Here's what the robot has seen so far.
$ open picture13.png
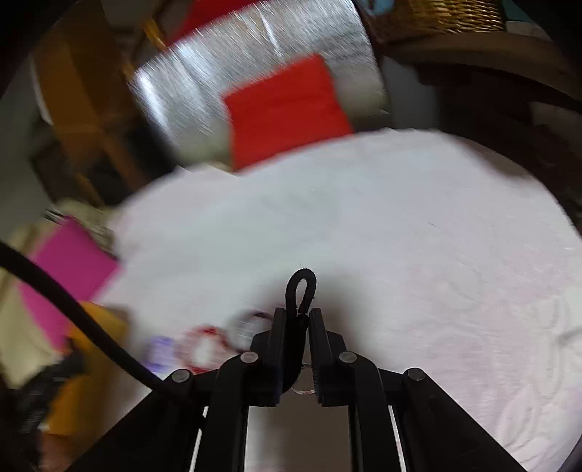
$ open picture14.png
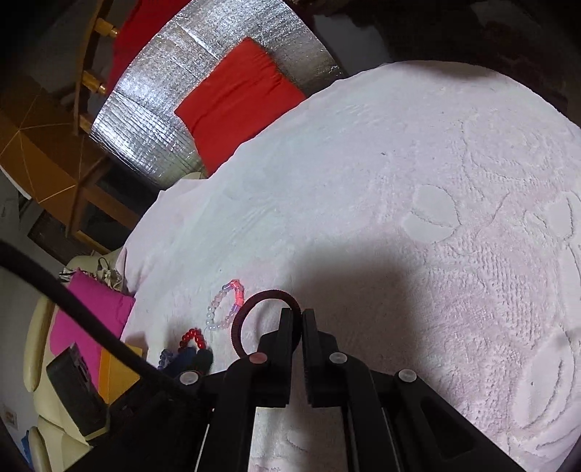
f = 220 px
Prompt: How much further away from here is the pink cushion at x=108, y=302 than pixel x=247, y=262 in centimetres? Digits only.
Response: 29.0

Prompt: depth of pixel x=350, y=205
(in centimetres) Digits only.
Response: 18.4

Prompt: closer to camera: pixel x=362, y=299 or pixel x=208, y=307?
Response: pixel x=362, y=299

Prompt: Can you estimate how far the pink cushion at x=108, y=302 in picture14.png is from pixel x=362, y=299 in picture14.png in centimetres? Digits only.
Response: 76.0

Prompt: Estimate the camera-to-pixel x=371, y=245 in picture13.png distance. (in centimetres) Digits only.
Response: 23.8

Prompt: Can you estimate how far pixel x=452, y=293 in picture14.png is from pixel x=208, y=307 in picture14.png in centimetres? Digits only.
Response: 23.7

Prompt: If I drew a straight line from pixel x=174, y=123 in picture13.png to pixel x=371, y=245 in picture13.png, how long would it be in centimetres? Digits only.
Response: 100.7

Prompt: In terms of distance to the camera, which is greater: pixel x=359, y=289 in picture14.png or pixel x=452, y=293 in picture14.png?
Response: pixel x=359, y=289 in picture14.png

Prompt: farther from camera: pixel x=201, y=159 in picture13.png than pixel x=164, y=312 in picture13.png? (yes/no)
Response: Yes

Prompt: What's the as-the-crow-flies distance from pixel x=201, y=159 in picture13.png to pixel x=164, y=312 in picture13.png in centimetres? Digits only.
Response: 86.7

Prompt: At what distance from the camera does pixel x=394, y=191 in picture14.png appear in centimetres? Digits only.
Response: 16.2

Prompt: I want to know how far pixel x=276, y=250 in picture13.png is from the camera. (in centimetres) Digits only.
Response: 28.6

